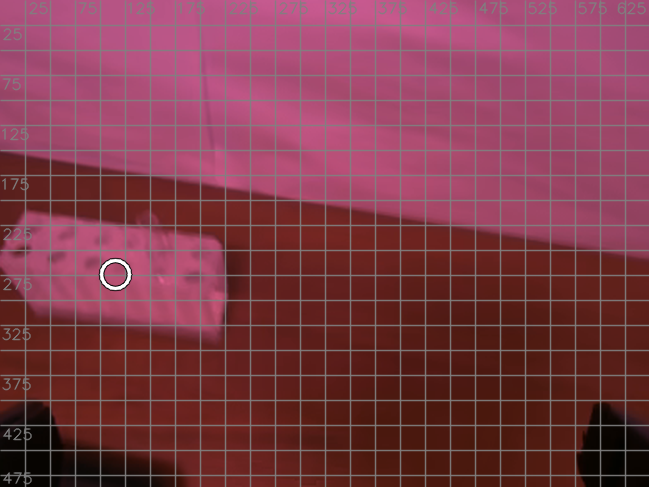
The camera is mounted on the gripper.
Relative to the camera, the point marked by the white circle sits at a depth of 45.2 cm.
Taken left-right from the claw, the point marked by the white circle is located 19.2 cm to the left.
